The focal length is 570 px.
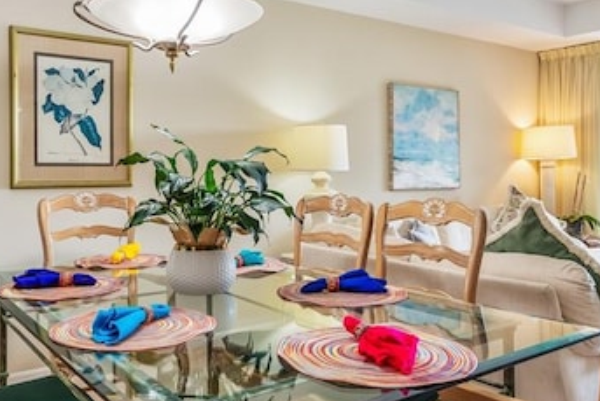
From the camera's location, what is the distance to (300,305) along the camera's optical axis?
1.62 meters

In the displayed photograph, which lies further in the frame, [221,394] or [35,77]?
[35,77]

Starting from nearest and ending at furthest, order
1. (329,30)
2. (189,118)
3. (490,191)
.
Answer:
(189,118) < (329,30) < (490,191)

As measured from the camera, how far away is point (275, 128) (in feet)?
12.7

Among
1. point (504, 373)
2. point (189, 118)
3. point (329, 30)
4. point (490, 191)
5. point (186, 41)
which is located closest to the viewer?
point (504, 373)

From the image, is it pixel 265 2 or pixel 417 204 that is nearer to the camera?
pixel 417 204

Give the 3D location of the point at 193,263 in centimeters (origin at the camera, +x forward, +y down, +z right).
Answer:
(166, 18, -32)

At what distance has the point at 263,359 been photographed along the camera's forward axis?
117 cm

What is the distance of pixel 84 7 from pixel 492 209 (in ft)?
13.4

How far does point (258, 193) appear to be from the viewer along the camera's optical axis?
5.40 ft

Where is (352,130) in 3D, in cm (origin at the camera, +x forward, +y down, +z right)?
(434, -53, 39)

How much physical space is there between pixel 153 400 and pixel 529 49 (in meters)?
5.49

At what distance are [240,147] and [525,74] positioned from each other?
10.8ft

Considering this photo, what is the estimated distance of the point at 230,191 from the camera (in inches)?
67.5

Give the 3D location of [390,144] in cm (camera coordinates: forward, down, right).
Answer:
(455, -45, 71)

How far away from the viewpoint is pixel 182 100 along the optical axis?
11.2 feet

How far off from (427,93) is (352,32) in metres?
0.90

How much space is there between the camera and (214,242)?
5.57 ft

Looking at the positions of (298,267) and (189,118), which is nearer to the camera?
(298,267)

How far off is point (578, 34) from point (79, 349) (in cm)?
506

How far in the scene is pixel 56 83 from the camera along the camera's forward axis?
2933mm

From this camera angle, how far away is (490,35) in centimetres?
496

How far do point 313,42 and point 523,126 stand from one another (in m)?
2.61
